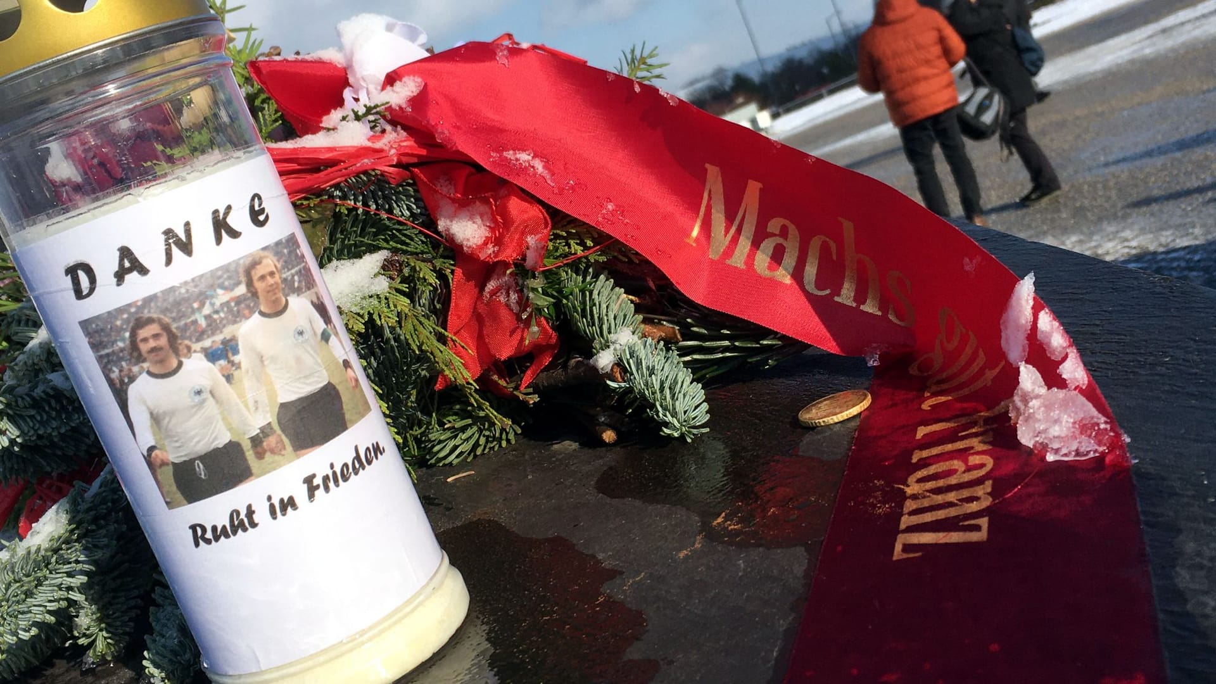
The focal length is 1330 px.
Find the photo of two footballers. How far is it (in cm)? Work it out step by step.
Location: (228, 373)
Opposite edges: (121, 410), (335, 332)
Apparent size = sqrt((335 - 121)^2 + (410 - 332)^2) = 228 px
Actual size: about 6.1 cm
Distance = focal length * actual size / apparent size = 1330 * 6.1 / 228 = 35.6 cm
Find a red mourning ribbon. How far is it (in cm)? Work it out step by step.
Location: (827, 291)
Opposite edges: (455, 50), (1163, 678)
Apparent size = sqrt((1163 - 455)^2 + (678 - 50)^2) = 946 px
Actual size: about 31.5 cm
Distance = focal length * actual size / apparent size = 1330 * 31.5 / 946 = 44.3 cm
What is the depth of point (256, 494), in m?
0.357
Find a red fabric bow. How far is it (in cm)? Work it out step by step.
Location: (463, 196)
Opposite edges: (276, 60), (556, 349)
Apparent size = sqrt((556 - 276)^2 + (349 - 60)^2) = 402 px
Actual size: about 13.8 cm
Distance = focal length * actual size / apparent size = 1330 * 13.8 / 402 = 45.7 cm
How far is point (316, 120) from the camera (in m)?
0.460
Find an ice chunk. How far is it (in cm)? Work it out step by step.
Location: (1058, 420)
Opposite edges: (1014, 392), (1103, 449)
Apparent size = sqrt((1103 - 1014)^2 + (449 - 392)^2) = 106 px
Actual size: about 3.1 cm
Distance = focal length * actual size / apparent size = 1330 * 3.1 / 106 = 38.9 cm
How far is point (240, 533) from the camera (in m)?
0.359
